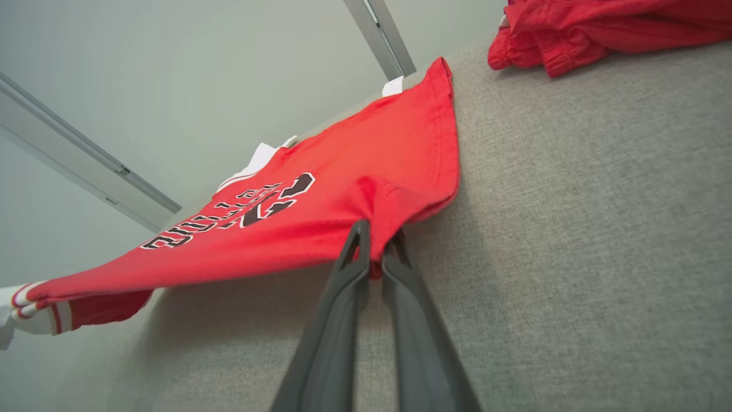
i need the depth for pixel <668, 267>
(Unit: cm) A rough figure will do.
11
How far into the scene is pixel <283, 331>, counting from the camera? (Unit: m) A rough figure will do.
0.20
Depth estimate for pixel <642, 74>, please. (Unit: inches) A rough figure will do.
7
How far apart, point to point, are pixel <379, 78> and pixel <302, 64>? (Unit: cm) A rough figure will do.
17
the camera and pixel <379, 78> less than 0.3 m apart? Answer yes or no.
no
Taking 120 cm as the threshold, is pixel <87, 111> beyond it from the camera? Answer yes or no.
no
